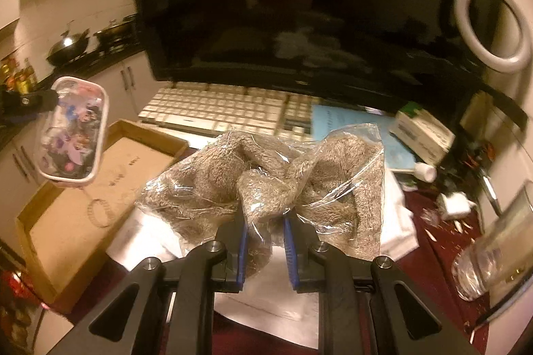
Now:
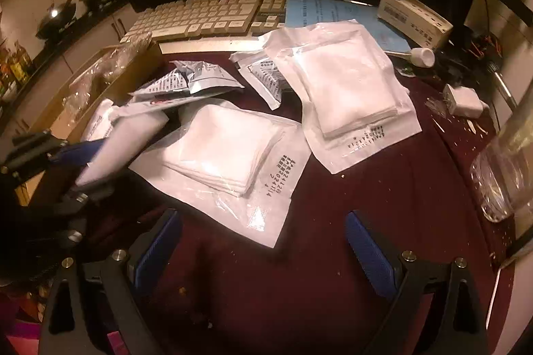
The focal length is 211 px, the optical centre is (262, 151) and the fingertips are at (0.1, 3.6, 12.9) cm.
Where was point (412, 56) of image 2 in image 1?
[416, 172]
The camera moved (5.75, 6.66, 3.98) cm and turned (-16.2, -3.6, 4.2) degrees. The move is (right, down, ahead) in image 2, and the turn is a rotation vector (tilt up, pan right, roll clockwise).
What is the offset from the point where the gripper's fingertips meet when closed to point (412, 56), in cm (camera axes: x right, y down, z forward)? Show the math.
In image 1: (416, 172)
Lens distortion: too large to triangulate
Depth: about 20.1 cm
Right of the camera: about 19.4 cm
Down from the camera: about -12.3 cm
From the fingertips = (right, down, depth) - fingertips = (19.4, -12.3, 20.1) - (0.1, 3.6, 12.9) = (19.3, -15.9, 7.2) cm
Would closing now pinch that exact spot? no
